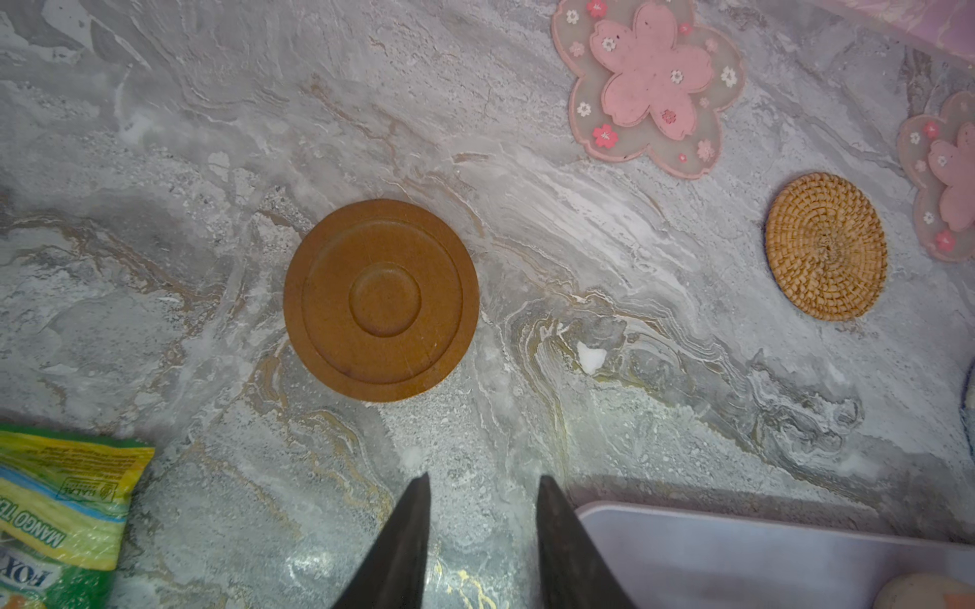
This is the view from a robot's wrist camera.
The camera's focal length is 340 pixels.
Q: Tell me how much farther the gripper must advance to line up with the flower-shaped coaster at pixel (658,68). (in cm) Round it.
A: 24 cm
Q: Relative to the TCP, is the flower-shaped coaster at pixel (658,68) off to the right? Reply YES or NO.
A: YES
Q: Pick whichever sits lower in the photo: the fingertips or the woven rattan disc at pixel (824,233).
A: the fingertips
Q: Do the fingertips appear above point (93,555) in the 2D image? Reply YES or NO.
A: YES
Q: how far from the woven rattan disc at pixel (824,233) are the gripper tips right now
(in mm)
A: 324 mm
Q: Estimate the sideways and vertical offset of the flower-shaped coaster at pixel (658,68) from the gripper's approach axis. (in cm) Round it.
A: right by 13 cm, up by 12 cm
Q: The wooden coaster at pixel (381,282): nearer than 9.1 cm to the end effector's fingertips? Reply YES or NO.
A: NO
